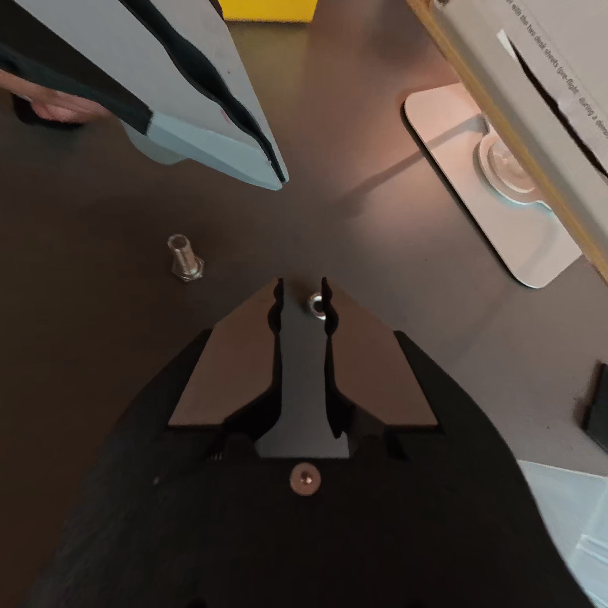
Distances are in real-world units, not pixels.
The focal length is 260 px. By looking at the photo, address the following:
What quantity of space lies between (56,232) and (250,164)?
11.9cm

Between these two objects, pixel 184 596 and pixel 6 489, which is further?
pixel 6 489

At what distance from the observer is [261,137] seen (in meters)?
0.12

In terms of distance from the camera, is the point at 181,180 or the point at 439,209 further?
the point at 439,209

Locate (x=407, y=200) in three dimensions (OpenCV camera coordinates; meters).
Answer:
(0.091, -0.090, 0.224)

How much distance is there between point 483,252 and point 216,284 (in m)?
0.23

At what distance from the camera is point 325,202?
200 millimetres

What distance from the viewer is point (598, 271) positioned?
0.517 ft

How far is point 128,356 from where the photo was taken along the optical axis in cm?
13.9

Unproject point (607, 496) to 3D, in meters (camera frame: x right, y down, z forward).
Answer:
(0.159, 0.101, 0.133)

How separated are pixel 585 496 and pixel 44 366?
0.964 ft

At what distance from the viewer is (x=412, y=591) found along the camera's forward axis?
3.8 cm

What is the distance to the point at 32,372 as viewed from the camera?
12.6 cm

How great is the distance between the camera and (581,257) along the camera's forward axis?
0.27 m

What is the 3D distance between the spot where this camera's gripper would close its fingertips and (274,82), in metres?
0.19

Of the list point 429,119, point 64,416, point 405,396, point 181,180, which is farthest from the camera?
point 429,119

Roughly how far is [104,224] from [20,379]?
0.09m

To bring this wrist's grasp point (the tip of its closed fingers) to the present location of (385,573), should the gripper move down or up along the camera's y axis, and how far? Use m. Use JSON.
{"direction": "down", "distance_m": 0.055}

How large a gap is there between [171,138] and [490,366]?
0.25 metres

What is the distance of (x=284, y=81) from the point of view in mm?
220

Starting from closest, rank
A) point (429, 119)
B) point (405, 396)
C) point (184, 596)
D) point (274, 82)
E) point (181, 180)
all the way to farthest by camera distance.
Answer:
point (184, 596) < point (405, 396) < point (181, 180) < point (274, 82) < point (429, 119)

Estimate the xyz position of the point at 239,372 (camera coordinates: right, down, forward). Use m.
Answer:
(-0.020, 0.021, 0.078)

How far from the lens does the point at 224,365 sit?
79mm

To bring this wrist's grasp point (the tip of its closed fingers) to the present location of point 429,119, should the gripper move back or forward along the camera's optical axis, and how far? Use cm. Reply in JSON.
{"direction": "forward", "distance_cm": 10.1}

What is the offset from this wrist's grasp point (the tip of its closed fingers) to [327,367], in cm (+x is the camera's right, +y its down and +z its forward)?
(0.8, 3.4, -7.1)

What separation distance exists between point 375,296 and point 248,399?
0.468ft

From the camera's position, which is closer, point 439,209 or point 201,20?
point 201,20
